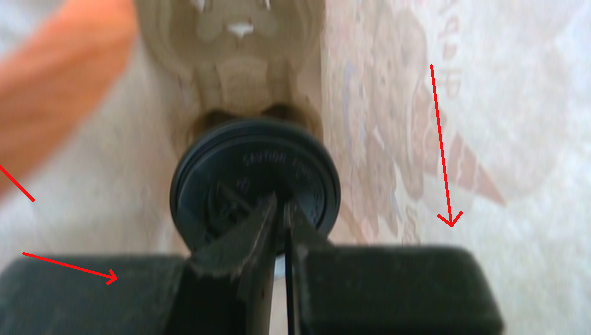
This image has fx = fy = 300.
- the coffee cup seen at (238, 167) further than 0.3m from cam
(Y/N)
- N
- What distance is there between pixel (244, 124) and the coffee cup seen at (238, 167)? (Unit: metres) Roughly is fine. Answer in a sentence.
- The 3D distance between pixel (244, 124) and the coffee cup seen at (238, 167) comes to 0.02m.
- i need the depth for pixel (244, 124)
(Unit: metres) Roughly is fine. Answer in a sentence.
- The distance between the lens and pixel (244, 124) is 0.14m.
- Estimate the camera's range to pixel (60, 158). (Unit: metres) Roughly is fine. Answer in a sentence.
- From the viewpoint of this photo, pixel (60, 158) is 0.18m away.
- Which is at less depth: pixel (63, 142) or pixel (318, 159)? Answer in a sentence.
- In the comparison between pixel (63, 142) and pixel (318, 159), the closer to the camera is pixel (318, 159).
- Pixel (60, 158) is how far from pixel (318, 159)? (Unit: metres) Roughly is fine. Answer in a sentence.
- The Euclidean distance from pixel (318, 159) to pixel (60, 158) measures 0.15m.
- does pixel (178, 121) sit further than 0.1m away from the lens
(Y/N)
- Y
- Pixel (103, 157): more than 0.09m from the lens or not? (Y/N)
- Y
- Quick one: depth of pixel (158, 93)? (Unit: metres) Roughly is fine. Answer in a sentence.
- From where the picture was taken, pixel (158, 93) is about 0.21m away.
